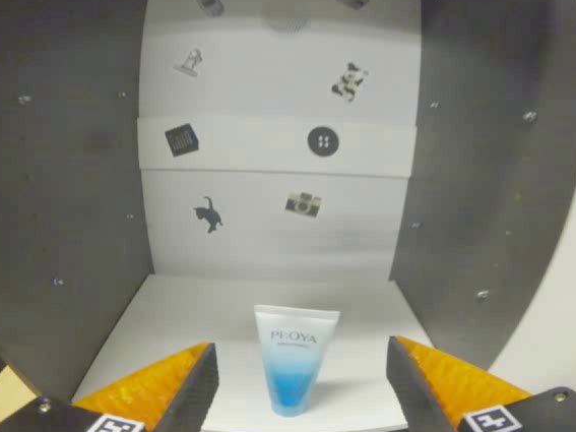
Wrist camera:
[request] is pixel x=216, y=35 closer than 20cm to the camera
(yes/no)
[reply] no
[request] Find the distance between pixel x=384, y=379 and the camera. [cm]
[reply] Its depth is about 26.5cm.
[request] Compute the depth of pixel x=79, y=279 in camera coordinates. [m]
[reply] Maybe 0.263m.
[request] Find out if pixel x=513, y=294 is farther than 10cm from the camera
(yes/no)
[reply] yes
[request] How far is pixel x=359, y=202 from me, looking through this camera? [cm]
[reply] It's about 43.4cm away.
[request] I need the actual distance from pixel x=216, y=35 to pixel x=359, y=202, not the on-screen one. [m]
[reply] My estimate is 0.313m.
